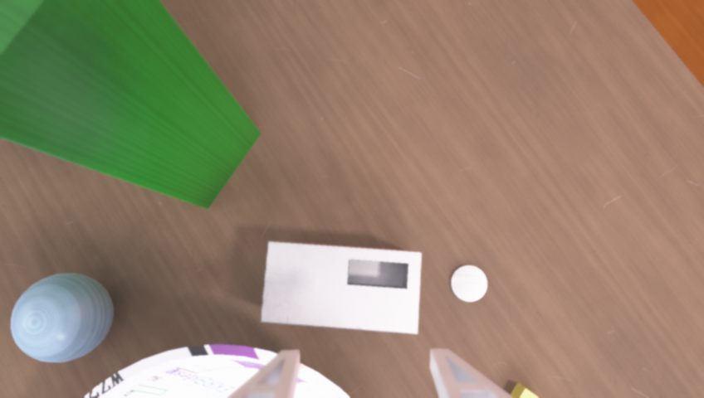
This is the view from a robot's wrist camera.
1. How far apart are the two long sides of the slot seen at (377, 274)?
11 mm
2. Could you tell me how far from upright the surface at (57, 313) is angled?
65 degrees
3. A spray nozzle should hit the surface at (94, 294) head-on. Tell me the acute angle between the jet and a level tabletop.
15 degrees
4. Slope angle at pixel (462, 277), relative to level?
0 degrees
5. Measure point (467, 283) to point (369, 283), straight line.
52 mm
